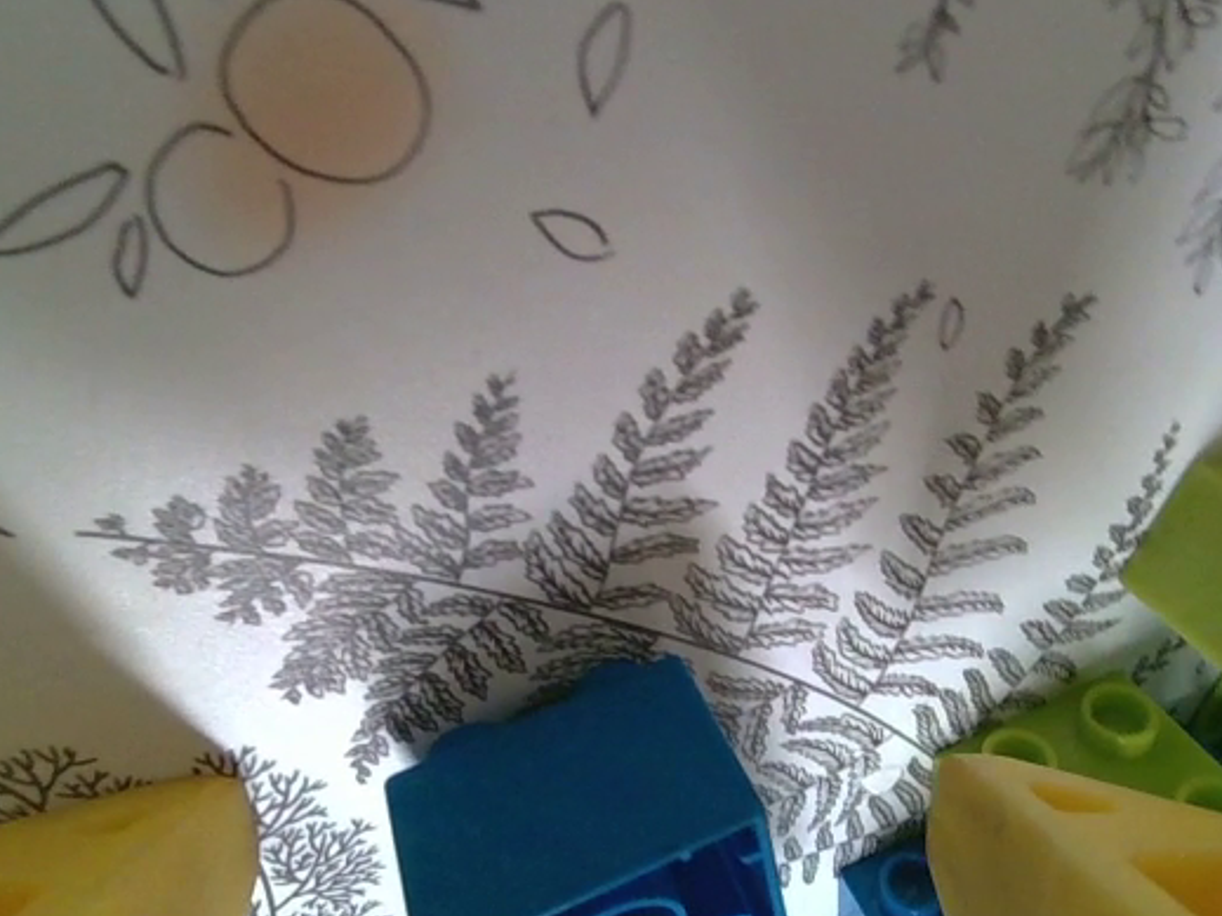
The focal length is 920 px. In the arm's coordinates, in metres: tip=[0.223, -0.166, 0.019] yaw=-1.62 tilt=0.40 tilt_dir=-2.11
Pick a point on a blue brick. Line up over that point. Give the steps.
Blue brick: at (587, 912)
Spot straight below the gripper: (588, 798)
Error right in the image ≈ -0.005 m
Error up in the image ≈ 0.003 m
Image right, in the arm's axes = (cos(yaw), sin(yaw)) = (cos(-1.62), sin(-1.62)) = (-0.049, -0.999)
Image up, in the arm's axes = (-sin(yaw), cos(yaw)) = (0.999, -0.049)
Move = error right * image right + error up * image up = -0.005 * (-0.049, -0.999) + 0.003 * (0.999, -0.049) = (0.003, 0.005) m
New position = tip + move = (0.223, -0.166) + (0.003, 0.005) = (0.226, -0.161) m
Distance to move = sqrt(0.003^2 + 0.005^2) = 0.006 m
Already lined up (within 0.02 m)? 0.006 < 0.02, so yes
